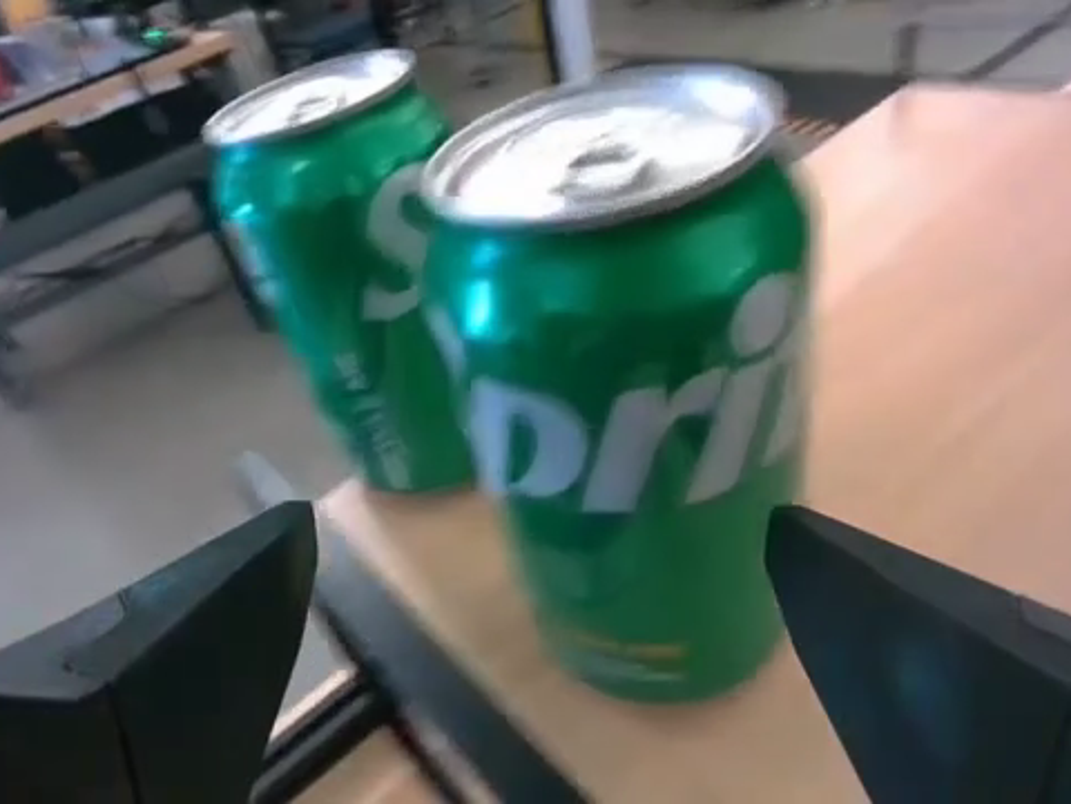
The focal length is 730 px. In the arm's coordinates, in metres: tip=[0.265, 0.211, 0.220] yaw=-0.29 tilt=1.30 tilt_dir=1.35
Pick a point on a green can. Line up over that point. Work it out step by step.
Green can: at (324, 141)
Where the gripper would land: (612, 787)
Offset right in the picture ~ -0.036 m
Offset up in the picture ~ 0.093 m
Picture right, in the arm's axes = (cos(yaw), sin(yaw)) = (cos(-0.29), sin(-0.29)) = (0.958, -0.286)
Picture up, in the arm's axes = (-sin(yaw), cos(yaw)) = (0.286, 0.958)
Move = offset right * picture right + offset up * picture up = -0.036 * (0.958, -0.286) + 0.093 * (0.286, 0.958) = (-0.008, 0.099) m
New position = tip + move = (0.265, 0.211) + (-0.008, 0.099) = (0.257, 0.310) m
Length of the move = sqrt((-0.008)**2 + 0.099**2) = 0.099 m
Lined up before moving (within 0.02 m)? 0.099 >= 0.02, so no
